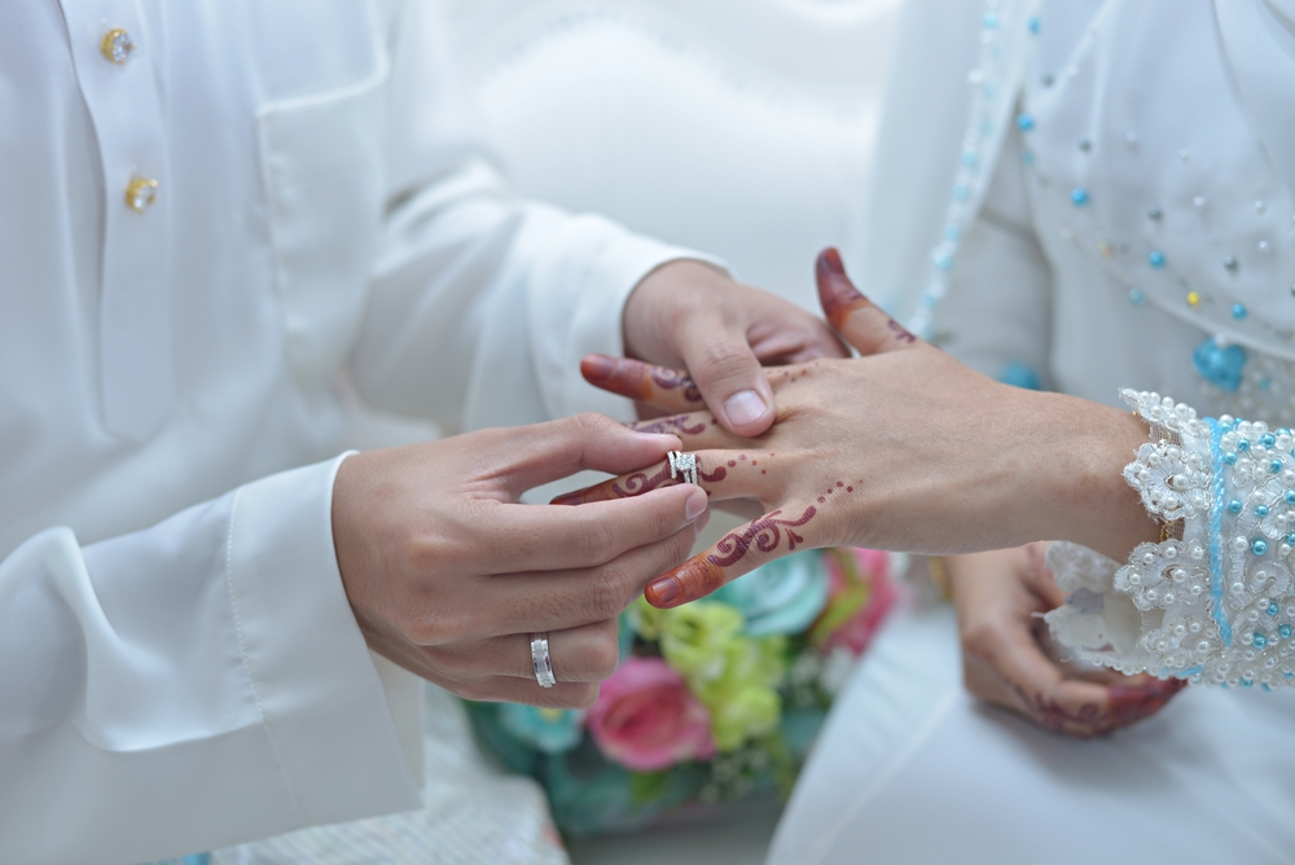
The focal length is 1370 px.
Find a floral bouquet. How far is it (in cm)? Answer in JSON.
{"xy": [701, 696], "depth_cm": 51.5}
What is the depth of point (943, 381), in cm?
37.1
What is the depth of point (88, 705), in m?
0.343
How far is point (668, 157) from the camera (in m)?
0.547
